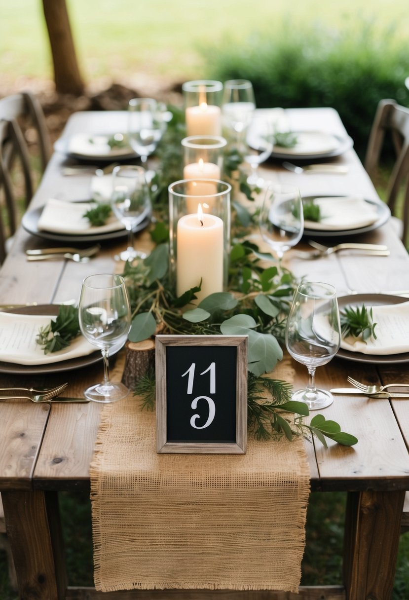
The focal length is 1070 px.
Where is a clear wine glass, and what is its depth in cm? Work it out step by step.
Position in the image: (105, 326)
Edges: (103, 274), (107, 402)
Size in the image = sqrt((107 - 103)^2 + (402 - 274)^2) = 128 px
Actual size ≈ 21.7 cm
Depth = focal length * actual size / size in the image = 1070 * 21.7 / 128 = 181.4 cm
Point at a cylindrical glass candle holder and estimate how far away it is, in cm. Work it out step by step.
Position in the image: (199, 236)
Edges: (199, 179), (199, 302)
Size in the image = 302 - 179 = 123 px
Actual size ≈ 22.5 cm
Depth = focal length * actual size / size in the image = 1070 * 22.5 / 123 = 195.7 cm
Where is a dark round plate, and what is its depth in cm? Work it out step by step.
Position in the image: (71, 238)
Edges: (22, 226), (144, 228)
Size in the image = sqrt((144 - 22)^2 + (228 - 226)^2) = 122 px
Actual size ≈ 27.7 cm
Depth = focal length * actual size / size in the image = 1070 * 27.7 / 122 = 242.9 cm
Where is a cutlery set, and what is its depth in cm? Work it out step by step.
Position in the image: (341, 246)
Edges: (293, 251), (387, 247)
Size in the image = sqrt((387 - 293)^2 + (251 - 247)^2) = 94 px
Actual size ≈ 20.9 cm
Depth = focal length * actual size / size in the image = 1070 * 20.9 / 94 = 237.9 cm
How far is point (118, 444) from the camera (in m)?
1.739
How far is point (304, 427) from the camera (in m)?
1.770
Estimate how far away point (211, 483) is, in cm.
168.4
